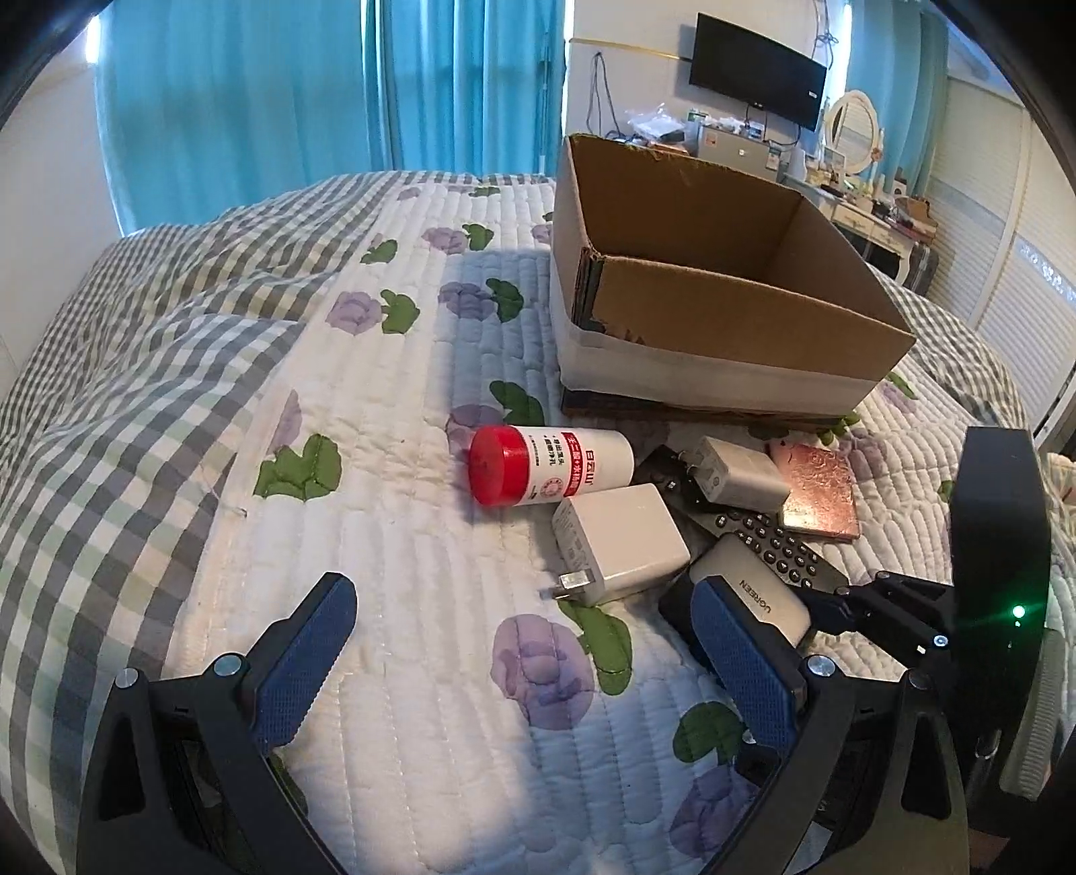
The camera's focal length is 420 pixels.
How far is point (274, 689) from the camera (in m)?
0.061
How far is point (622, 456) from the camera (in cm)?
20.1
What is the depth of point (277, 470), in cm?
12.7
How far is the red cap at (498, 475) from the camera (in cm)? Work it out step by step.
Actual size: about 3.3 cm
Endpoints: (498, 425), (498, 505)
Size in pixels = 505 - 425 = 80 px
Distance from the camera = focal length * actual size / size in pixels = 420 * 3.3 / 80 = 17.3 cm
